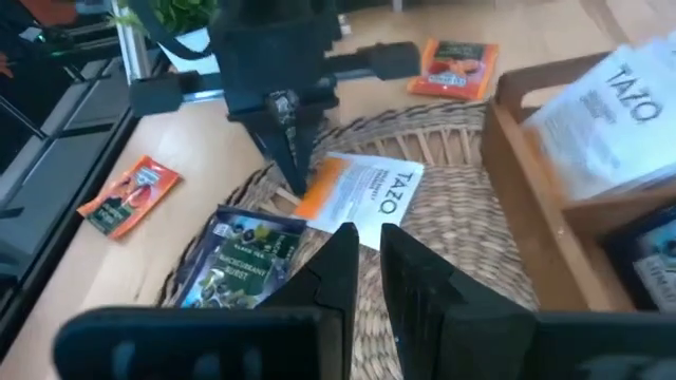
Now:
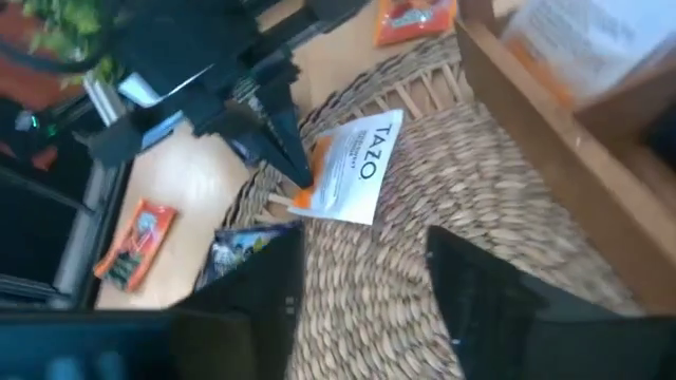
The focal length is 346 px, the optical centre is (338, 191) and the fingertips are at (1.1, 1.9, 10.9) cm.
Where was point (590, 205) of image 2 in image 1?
[554, 282]
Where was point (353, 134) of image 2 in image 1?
[373, 169]
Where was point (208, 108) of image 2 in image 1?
[248, 98]
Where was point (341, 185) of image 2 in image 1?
[357, 210]
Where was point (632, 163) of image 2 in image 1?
[594, 260]
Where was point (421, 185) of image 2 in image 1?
[419, 223]
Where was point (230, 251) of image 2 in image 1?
[230, 228]
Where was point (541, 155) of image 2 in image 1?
[525, 232]
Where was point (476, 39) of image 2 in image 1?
[504, 123]
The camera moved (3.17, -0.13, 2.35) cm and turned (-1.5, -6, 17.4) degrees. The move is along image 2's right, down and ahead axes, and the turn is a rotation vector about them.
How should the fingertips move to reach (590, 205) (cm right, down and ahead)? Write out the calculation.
Same point in image 1: (554, 282)
Lens distortion: small
Without the rotation = (554, 282) rotated by (1.5, 6, -17.4) degrees = (624, 200)
Parallax in x = 624 - 590 = 34 px
Pixels from centre = 624 - 338 = 286 px
Depth = (focal length · move right - pixels from centre · move ahead) / parallax = (346 · 3.17 - 286 · 2.35) / 34 = (1096.82 - 672.1) / 34 = 424.72 / 34 = 12.5 cm
Right of the camera = (x - centre x) · depth / focal length = (590 - 338) · 12.5 / 346 = 9.1 cm
Down from the camera = (y - centre y) · depth / focal length = (205 - 191) · 12.5 / 346 = 0.5 cm
Offset = (right, down, depth) - fingertips = (9.1, 0.5, 12.5) - (1.1, 1.9, 10.9) = (8.0, -1.4, 1.6) cm
Between the fingers? no
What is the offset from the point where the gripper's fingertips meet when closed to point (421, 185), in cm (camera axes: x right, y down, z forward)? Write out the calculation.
Same point in image 1: (419, 223)
Lens distortion: small
Without the rotation = (419, 223) rotated by (1.5, 6, -17.4) degrees = (462, 183)
Parallax in x = 462 - 421 = 41 px
Pixels from centre = 462 - 338 = 124 px
Depth = (focal length · move right - pixels from centre · move ahead) / parallax = (346 · 3.17 - 124 · 2.35) / 41 = (1096.82 - 291.4) / 41 = 805.42 / 41 = 19.6 cm
Right of the camera = (x - centre x) · depth / focal length = (421 - 338) · 19.6 / 346 = 4.7 cm
Down from the camera = (y - centre y) · depth / focal length = (185 - 191) · 19.6 / 346 = -0.3 cm
Offset = (right, down, depth) - fingertips = (4.7, -0.3, 19.6) - (1.1, 1.9, 10.9) = (3.6, -2.2, 8.7) cm
Between the fingers? no
